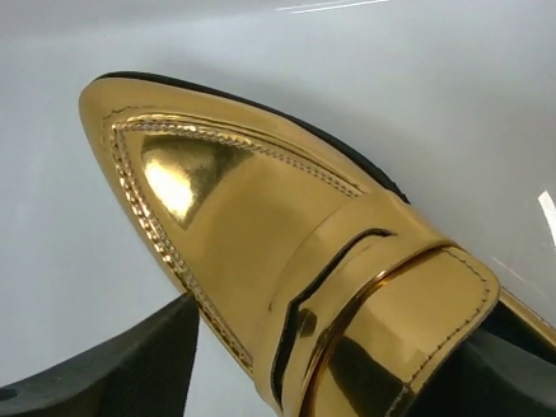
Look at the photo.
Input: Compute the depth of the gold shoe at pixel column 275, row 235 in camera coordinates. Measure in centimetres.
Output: Looks like 15.3cm.
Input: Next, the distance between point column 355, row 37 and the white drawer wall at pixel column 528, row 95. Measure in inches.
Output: roughly 2.8in
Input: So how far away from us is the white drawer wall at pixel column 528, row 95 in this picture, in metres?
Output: Maybe 0.182m.
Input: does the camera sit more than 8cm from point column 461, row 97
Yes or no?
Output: yes
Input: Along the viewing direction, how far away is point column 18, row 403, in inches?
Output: I'd estimate 2.7in.
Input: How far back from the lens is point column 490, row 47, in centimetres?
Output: Looks like 18.8cm.
